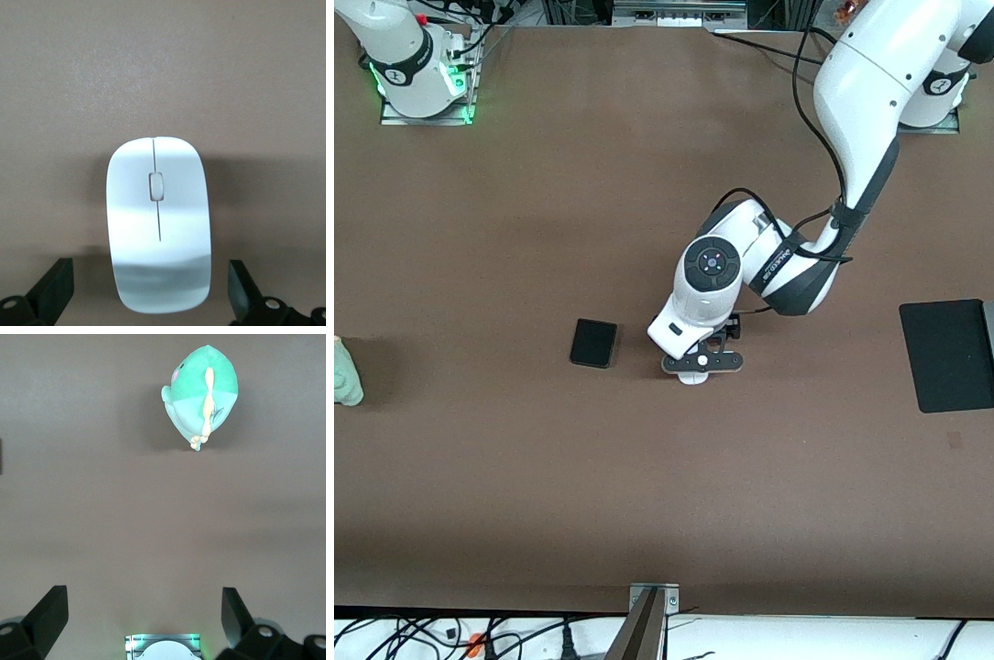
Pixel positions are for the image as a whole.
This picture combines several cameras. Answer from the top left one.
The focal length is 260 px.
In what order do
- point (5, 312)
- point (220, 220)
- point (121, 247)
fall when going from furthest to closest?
1. point (220, 220)
2. point (121, 247)
3. point (5, 312)

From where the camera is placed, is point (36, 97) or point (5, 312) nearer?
point (5, 312)

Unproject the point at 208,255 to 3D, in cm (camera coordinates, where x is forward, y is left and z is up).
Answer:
(15.8, -2.8, -5.6)

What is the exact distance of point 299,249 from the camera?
0.178 m

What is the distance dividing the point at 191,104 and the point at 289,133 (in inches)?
2.63

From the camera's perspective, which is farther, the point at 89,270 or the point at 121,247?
the point at 89,270

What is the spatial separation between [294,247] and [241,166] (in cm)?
6.8

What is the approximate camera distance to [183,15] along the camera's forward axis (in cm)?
15.8

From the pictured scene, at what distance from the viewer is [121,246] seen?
0.506ft

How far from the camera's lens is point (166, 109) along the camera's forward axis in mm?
165

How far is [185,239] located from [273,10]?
14.9 centimetres

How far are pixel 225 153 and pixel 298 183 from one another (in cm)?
5.4

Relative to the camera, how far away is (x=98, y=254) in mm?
176

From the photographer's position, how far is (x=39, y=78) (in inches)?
6.34

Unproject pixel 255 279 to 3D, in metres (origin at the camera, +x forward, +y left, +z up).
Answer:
(0.180, -0.065, -0.081)

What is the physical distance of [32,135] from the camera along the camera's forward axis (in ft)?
0.542

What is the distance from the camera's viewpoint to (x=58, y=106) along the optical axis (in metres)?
0.163
